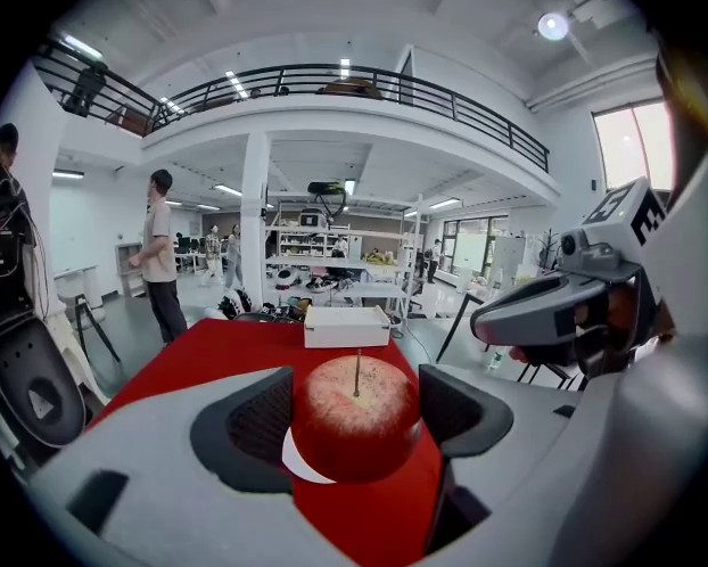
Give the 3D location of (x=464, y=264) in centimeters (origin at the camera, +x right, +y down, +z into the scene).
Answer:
(379.3, -64.6, 524.9)

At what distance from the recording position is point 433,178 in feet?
10.57

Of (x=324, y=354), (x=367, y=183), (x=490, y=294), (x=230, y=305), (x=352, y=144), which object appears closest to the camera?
(x=324, y=354)

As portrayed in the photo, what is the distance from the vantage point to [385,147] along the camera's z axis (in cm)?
223.7

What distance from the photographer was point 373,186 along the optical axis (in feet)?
13.76

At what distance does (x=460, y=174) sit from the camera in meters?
2.76

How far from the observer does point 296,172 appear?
139.36 inches

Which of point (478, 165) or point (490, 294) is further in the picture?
point (478, 165)

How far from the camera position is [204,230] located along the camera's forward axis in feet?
16.25

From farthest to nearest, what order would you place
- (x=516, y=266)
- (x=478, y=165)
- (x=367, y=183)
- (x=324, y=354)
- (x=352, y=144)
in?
(x=367, y=183)
(x=516, y=266)
(x=352, y=144)
(x=478, y=165)
(x=324, y=354)

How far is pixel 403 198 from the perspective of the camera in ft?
16.77

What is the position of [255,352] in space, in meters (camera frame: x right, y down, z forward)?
(-0.272, 0.190, 0.419)

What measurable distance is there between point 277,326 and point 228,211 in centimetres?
651.8

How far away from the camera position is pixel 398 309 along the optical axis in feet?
9.18

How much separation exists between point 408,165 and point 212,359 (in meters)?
3.75

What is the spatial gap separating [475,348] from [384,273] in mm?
1863

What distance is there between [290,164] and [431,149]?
9.205 ft

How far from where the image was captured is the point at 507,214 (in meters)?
3.61

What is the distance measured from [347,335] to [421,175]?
396.2 cm

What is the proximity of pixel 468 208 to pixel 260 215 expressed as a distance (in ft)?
19.80

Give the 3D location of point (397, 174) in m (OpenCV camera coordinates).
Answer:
(0.948, -2.375, 3.315)

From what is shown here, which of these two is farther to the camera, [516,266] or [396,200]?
[516,266]
